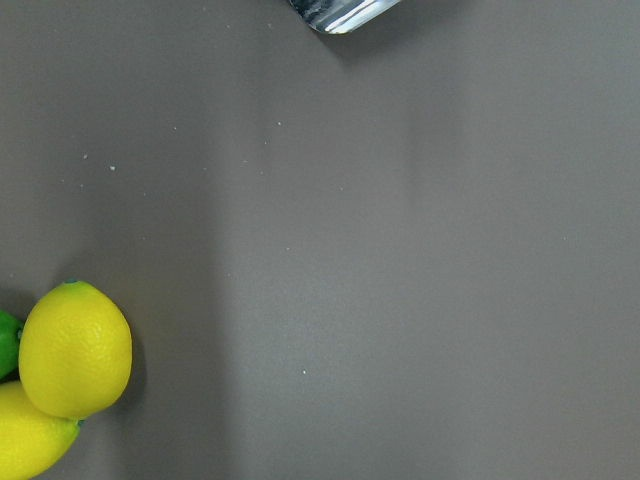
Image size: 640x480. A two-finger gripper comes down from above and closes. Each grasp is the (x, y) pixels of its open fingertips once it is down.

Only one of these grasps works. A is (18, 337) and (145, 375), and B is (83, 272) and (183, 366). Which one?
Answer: A

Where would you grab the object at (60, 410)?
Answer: [[25, 310], [128, 399]]

